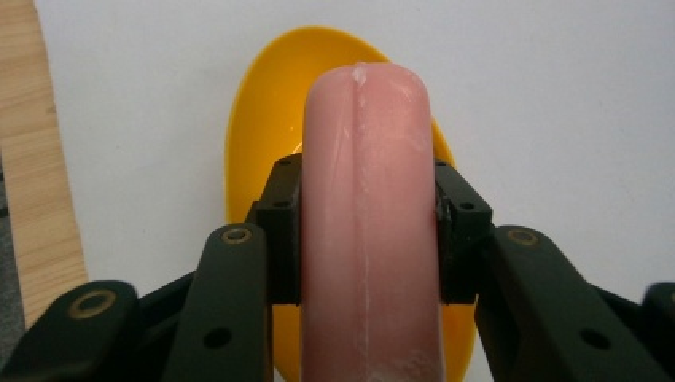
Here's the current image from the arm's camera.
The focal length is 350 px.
Q1. Distance of pixel (363, 207) from the lens? (in cm) Round it. Answer in JSON.
A1. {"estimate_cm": 6}

Q2. Calculate the distance from pixel (3, 134) to pixel (363, 207). (in cm) Round it. Answer in JSON.
A2. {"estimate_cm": 22}

Q3. Along the viewing direction, how far away is pixel (553, 67)? (in cm) Round it. Answer in JSON.
A3. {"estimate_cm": 18}

Q4. Distance, pixel (290, 139) to pixel (179, 269)? (in cm) Round it. Answer in JSON.
A4. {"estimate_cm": 8}

Q5. Distance from pixel (195, 70) to pixel (553, 67)? (in cm) Round it. Answer in JSON.
A5. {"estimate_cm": 19}

Q6. How far does the camera sit from pixel (325, 120)? (in cm) Round it. Answer in JSON.
A6. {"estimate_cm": 7}

Q7. What's the depth to pixel (290, 139)? (in cm) Round it. Answer in JSON.
A7. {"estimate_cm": 13}

Q8. Is pixel (179, 269) more distant from the camera than 6.3 centimetres? Answer in JSON.
A8. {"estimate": true}

